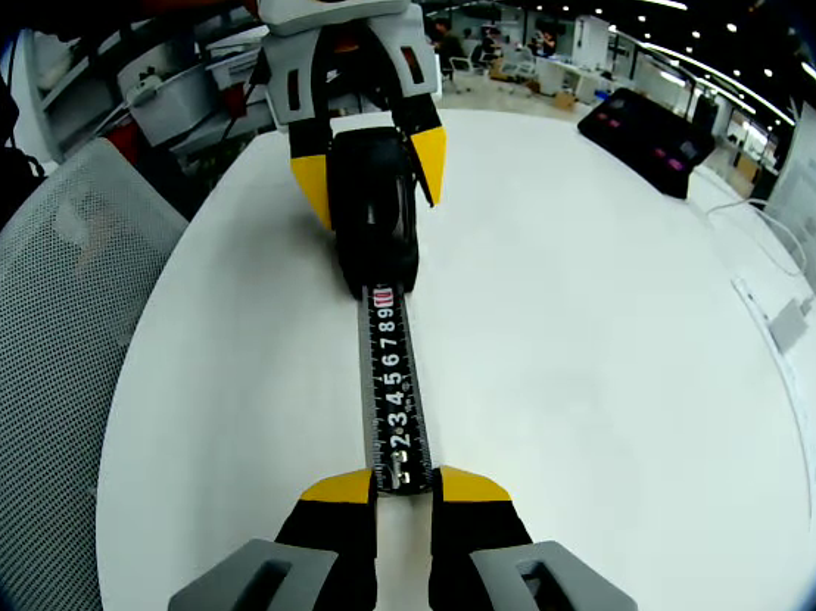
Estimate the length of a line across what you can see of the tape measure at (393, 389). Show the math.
Real span ≈ 2.4 cm
Endpoints: (365, 394), (417, 385)
Span in pixels = √((417 − 365)² + (394 − 385)²) = 53 px
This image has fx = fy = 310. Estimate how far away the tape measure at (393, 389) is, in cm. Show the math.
Depth = focal length × real span ÷ span in pixels = 310 × 2.4 ÷ 53 = 14.0 cm
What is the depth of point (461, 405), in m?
0.143
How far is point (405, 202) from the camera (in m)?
0.160
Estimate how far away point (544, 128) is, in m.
0.401
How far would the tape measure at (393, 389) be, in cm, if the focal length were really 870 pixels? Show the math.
Depth = focal length × real span ÷ span in pixels = 870 × 2.4 ÷ 53 = 39.4 cm
